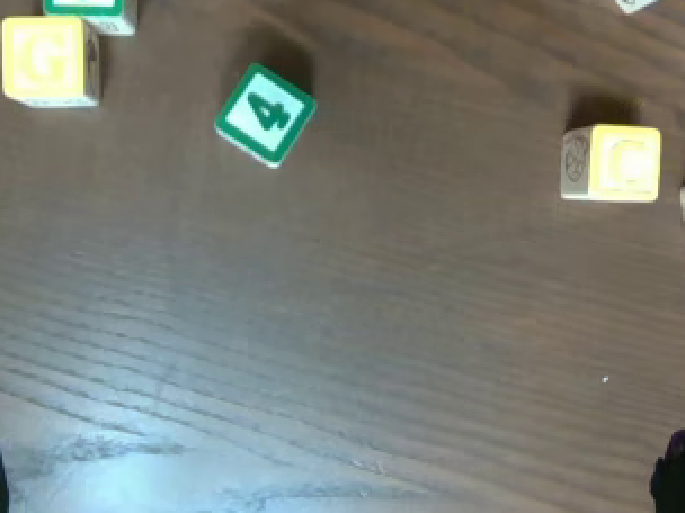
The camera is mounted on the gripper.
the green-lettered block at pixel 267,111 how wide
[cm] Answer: Roughly 2.9 cm.
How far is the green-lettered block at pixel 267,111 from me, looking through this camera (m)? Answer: Roughly 0.283 m.
